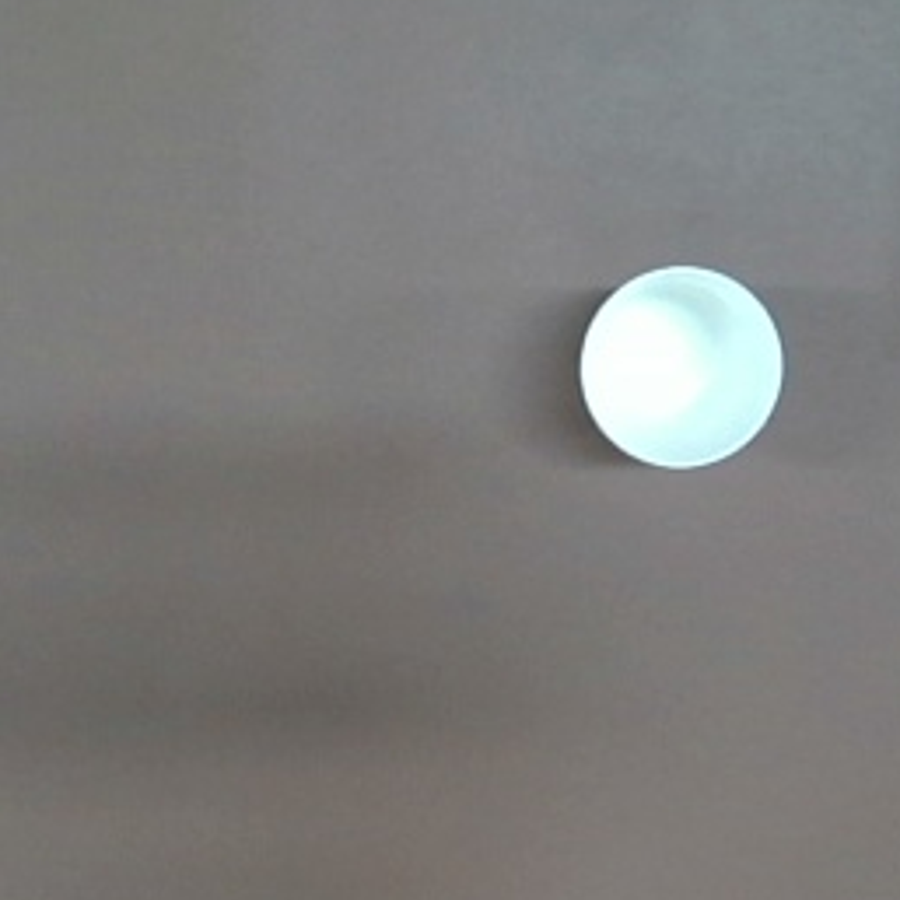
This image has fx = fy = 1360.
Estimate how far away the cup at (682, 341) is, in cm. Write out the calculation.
True size ≈ 8.4 cm
Edges: (682, 267), (682, 467)
Apparent size = 467 - 267 = 200 px
Depth = focal length * true size / apparent size = 1360 * 8.4 / 200 = 57.1 cm
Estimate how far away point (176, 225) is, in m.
0.584
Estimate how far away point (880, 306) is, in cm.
58.8
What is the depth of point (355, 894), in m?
0.668
